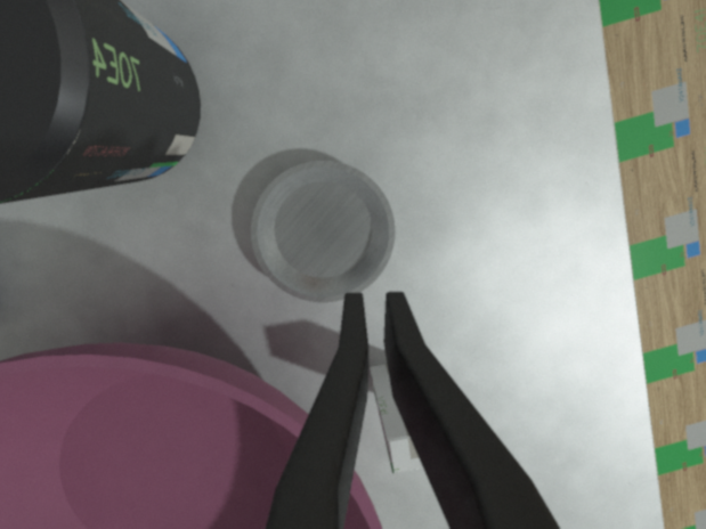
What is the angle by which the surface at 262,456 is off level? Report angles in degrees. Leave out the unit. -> 0
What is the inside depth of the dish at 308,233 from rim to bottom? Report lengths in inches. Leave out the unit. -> 0.4
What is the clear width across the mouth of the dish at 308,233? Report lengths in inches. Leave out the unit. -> 2.5
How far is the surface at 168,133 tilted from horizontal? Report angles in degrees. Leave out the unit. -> 90
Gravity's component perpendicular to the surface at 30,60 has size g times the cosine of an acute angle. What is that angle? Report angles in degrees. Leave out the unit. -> 0
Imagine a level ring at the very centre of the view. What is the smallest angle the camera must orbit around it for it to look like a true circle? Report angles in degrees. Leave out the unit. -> 15
